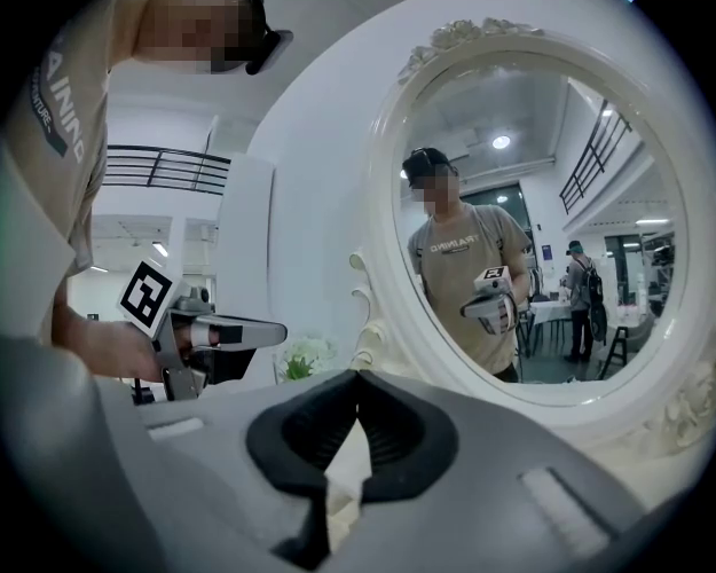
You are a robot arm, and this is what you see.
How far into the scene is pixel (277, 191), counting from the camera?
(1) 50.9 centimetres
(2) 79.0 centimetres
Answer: (2)
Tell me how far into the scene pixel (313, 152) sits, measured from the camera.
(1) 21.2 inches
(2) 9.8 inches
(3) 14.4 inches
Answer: (1)
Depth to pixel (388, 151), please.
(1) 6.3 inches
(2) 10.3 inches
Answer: (2)
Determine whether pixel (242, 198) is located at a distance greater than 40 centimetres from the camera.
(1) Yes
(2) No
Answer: (1)
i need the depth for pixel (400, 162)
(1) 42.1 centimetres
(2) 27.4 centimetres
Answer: (2)
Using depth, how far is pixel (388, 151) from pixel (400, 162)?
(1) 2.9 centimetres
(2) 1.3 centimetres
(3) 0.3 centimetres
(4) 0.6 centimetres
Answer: (1)
